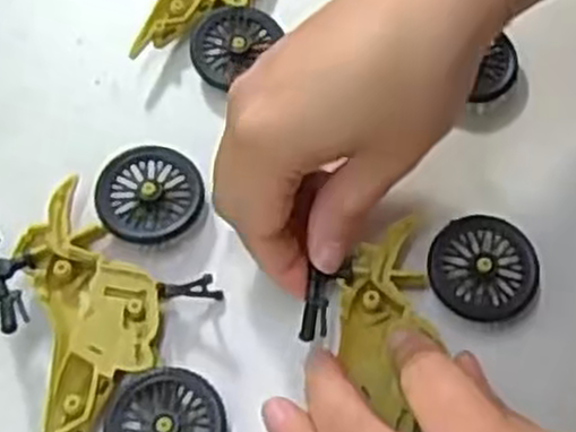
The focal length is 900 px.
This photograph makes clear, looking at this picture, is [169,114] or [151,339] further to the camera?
[169,114]

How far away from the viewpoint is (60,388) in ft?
1.003

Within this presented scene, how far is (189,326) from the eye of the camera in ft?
1.060

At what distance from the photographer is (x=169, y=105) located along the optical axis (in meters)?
0.359

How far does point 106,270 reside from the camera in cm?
32.1

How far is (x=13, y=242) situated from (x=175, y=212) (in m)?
0.057

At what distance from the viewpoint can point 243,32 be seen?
14.19 inches

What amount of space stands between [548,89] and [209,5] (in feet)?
0.467

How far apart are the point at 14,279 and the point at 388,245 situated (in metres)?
0.130

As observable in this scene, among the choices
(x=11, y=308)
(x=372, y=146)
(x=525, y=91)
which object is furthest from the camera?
(x=525, y=91)

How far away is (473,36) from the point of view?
0.881ft

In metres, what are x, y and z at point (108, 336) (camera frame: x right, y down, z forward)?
(-0.061, 0.040, 0.312)

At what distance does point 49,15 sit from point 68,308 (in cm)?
13.5

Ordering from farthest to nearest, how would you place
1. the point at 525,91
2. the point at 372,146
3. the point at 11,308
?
1. the point at 525,91
2. the point at 11,308
3. the point at 372,146

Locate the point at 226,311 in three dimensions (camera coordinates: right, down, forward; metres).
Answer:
(-0.022, 0.034, 0.325)

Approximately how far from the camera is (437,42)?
26.8cm

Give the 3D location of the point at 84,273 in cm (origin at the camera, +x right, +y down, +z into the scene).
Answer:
(-7.2, 2.0, 32.5)

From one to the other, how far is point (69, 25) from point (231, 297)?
0.142 meters

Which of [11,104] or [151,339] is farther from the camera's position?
[11,104]

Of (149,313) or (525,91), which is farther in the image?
(525,91)

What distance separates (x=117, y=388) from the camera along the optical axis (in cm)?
30.6

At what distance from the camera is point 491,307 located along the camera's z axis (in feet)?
1.009

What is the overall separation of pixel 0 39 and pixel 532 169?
0.223 metres
